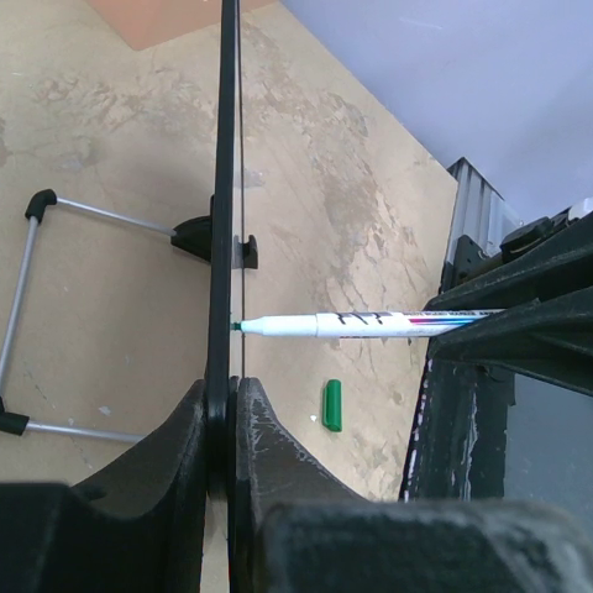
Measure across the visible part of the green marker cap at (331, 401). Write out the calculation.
Actual size ≈ 4.2 cm
Opposite edges: (331, 379), (331, 431)
Size in pixels = 431 - 379 = 52 px
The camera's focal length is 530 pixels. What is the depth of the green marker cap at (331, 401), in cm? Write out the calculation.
Depth = focal length × actual size / size in pixels = 530 × 4.2 / 52 = 42.8 cm
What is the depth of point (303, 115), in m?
0.61
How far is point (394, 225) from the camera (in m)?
0.62
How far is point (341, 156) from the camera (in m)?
0.62
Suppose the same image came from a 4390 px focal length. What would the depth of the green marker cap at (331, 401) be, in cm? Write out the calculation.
Depth = focal length × actual size / size in pixels = 4390 × 4.2 / 52 = 354.6 cm
